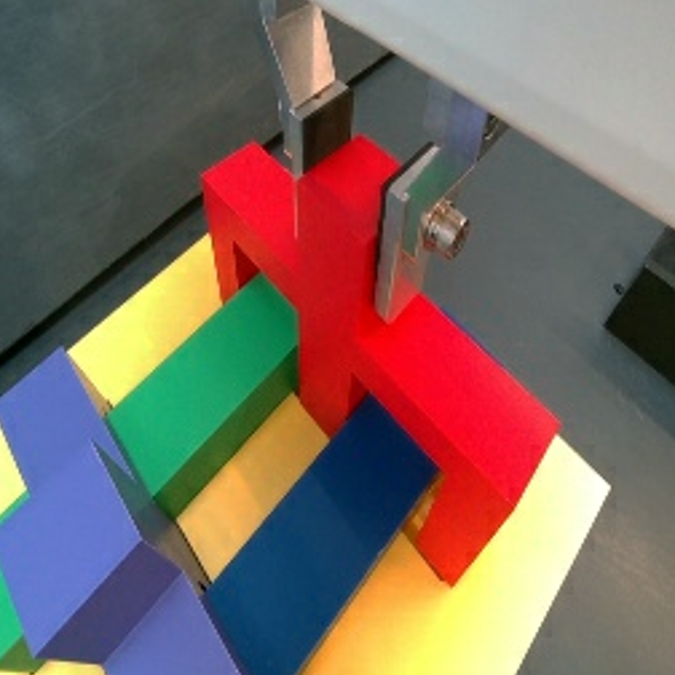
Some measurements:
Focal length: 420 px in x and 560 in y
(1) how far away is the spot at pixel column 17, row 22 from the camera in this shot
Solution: 26.9 centimetres
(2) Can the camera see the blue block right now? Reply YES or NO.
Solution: YES
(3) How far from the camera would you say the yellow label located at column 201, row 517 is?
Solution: yellow label not found
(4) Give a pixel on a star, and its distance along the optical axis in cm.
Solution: star not found
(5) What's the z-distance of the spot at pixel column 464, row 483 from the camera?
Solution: 14.3 centimetres
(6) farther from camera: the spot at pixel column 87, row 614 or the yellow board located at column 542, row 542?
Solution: the yellow board located at column 542, row 542
